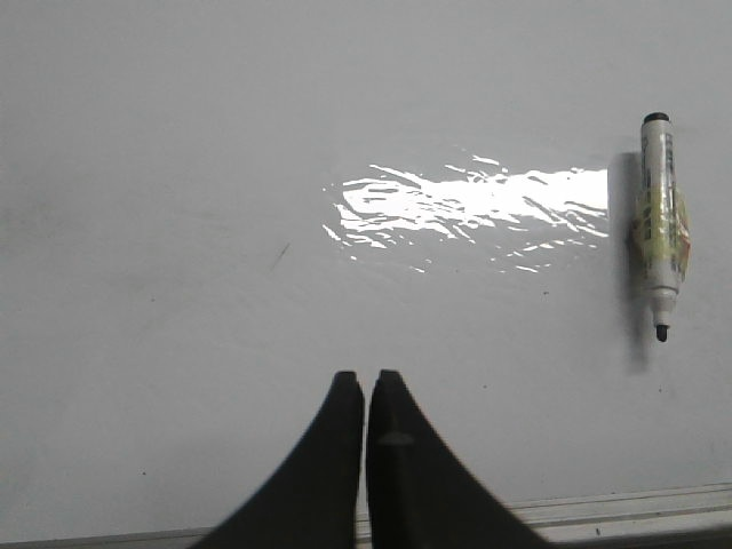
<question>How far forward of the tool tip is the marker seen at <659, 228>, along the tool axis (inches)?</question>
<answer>around 6.8 in</answer>
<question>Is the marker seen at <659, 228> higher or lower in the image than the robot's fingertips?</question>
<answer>higher</answer>
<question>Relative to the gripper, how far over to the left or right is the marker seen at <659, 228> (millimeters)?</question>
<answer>right: 150 mm</answer>
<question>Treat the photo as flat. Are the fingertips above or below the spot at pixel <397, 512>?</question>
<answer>above</answer>
